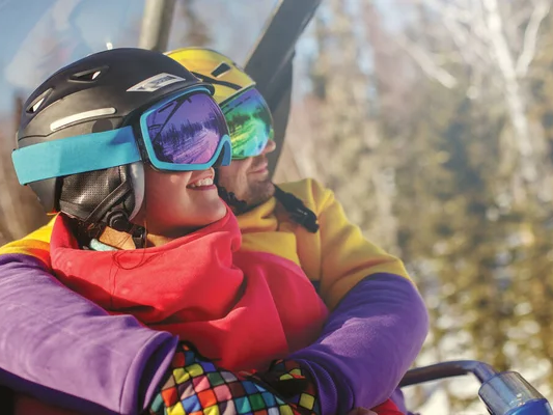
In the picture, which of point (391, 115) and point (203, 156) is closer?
point (203, 156)

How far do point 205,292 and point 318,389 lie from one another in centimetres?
28

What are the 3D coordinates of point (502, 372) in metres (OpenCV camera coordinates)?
(0.50, 0.36, 1.45)

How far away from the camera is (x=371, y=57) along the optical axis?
22005mm

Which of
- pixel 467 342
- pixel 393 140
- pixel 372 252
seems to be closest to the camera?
pixel 372 252

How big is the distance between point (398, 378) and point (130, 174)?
0.69 metres

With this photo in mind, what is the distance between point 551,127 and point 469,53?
3160mm

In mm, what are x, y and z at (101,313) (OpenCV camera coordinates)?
(-299, 181, 1114)

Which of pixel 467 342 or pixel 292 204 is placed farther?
pixel 467 342

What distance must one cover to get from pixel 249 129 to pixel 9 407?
853mm

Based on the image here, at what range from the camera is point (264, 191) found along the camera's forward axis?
5.78ft

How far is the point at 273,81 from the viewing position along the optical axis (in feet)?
7.09

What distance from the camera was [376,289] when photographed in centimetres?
156

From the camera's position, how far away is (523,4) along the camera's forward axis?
55.2ft

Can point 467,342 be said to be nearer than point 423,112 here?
Yes

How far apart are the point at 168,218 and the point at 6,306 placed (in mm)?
342

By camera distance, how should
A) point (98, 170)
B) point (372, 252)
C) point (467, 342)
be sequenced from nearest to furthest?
point (98, 170) < point (372, 252) < point (467, 342)

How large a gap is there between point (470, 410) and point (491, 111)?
32.2 ft

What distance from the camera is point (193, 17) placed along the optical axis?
2132 millimetres

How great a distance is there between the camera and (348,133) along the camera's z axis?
1931 centimetres

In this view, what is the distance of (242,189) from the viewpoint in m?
1.72

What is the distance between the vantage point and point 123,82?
1.22 metres

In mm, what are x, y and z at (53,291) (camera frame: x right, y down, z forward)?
(-390, 146, 1142)
